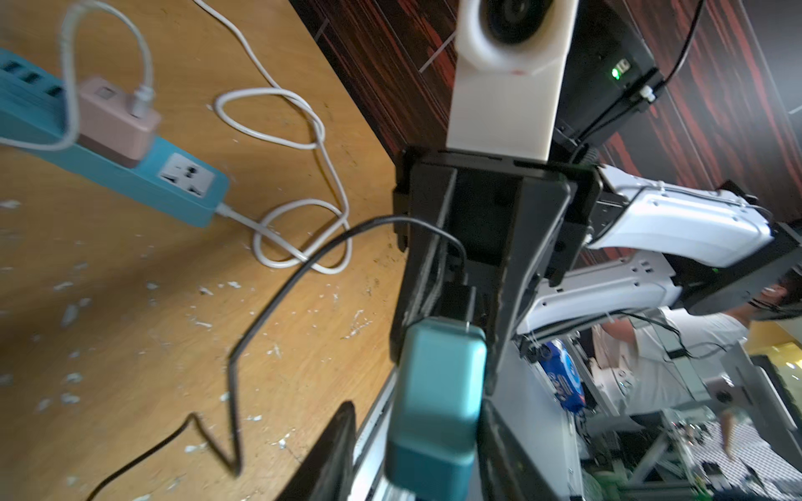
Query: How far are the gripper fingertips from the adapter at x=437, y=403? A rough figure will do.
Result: Distance is 2 centimeters.
